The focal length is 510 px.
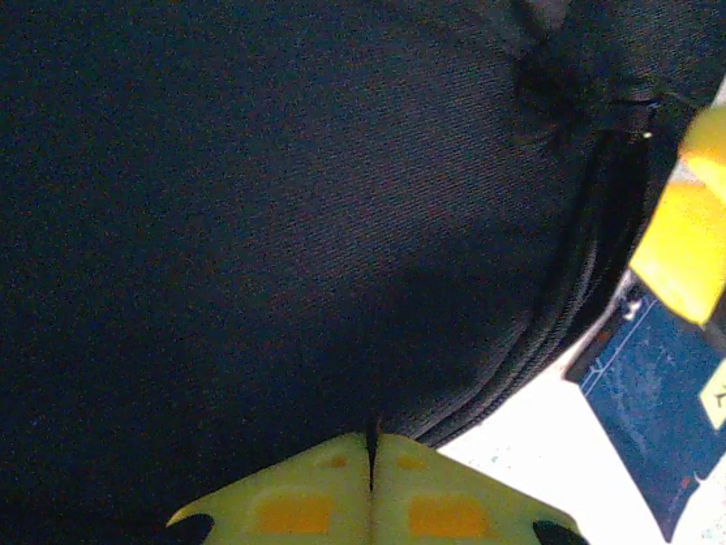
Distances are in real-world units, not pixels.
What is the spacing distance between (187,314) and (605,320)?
206 mm

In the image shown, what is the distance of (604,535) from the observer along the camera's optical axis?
0.282 m

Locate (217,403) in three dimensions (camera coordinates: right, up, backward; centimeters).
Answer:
(-4.4, -4.0, -15.3)

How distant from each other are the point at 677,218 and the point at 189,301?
186 mm

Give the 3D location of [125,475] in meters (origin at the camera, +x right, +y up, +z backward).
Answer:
(-0.067, -0.057, -0.141)

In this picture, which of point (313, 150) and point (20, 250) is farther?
point (313, 150)

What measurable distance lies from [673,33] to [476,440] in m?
0.202

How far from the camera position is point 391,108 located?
0.593 ft

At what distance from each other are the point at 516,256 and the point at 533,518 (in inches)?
5.62

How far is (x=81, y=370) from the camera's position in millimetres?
142

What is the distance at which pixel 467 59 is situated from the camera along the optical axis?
7.59 inches

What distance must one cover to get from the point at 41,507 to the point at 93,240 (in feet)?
0.238

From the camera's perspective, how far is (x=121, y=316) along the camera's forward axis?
0.147 meters

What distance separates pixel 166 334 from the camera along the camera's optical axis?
0.496 feet

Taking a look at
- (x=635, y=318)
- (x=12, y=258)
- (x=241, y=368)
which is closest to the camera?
(x=12, y=258)

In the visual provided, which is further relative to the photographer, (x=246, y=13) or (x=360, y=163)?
(x=360, y=163)

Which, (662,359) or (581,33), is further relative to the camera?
(662,359)

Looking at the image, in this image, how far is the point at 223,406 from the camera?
153 mm

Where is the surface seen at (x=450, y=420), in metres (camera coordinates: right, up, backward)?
(0.032, -0.054, -0.185)

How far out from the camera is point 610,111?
0.212 meters

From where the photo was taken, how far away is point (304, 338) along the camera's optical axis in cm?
16.4

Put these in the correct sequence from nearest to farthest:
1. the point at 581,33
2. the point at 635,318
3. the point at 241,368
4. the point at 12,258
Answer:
the point at 12,258 → the point at 241,368 → the point at 581,33 → the point at 635,318

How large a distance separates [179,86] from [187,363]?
81 millimetres
